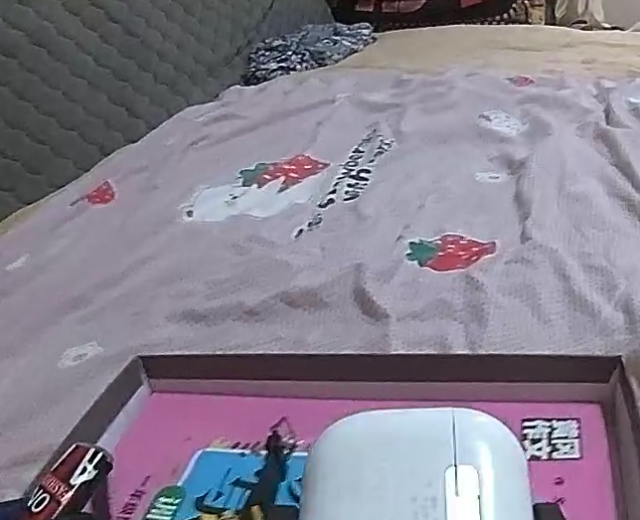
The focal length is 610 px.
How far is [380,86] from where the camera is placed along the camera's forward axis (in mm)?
943

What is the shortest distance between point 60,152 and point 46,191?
7.3 cm

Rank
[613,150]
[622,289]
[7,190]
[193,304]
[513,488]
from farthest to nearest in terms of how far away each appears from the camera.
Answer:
[7,190]
[613,150]
[193,304]
[622,289]
[513,488]

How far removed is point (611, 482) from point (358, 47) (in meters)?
1.426

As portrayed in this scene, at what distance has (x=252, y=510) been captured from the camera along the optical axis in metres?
0.252

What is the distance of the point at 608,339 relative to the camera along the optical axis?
0.355 metres

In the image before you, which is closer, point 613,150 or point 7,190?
point 613,150

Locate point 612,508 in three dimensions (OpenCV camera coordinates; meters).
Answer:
(0.132, 0.111, 0.238)

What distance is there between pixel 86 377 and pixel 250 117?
1.901 ft

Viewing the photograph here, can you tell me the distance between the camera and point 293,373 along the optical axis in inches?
14.24

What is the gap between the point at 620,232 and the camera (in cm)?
47.3

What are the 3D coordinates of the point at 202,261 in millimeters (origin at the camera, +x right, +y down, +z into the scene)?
(-108, 0, 552)

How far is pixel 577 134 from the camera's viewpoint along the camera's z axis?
0.665m

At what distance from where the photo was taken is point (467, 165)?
629mm

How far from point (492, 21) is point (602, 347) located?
165.9 cm

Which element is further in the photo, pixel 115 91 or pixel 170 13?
pixel 170 13

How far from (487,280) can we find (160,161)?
52.7cm

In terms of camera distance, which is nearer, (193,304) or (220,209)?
(193,304)

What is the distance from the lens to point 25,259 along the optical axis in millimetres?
633

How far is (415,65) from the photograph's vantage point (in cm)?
125.1

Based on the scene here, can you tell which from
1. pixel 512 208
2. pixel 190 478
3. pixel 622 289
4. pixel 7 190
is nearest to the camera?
pixel 190 478

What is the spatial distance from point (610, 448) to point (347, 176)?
0.438m

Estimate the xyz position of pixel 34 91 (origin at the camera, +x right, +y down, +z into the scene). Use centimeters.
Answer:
(-45.7, -27.9, 87.3)
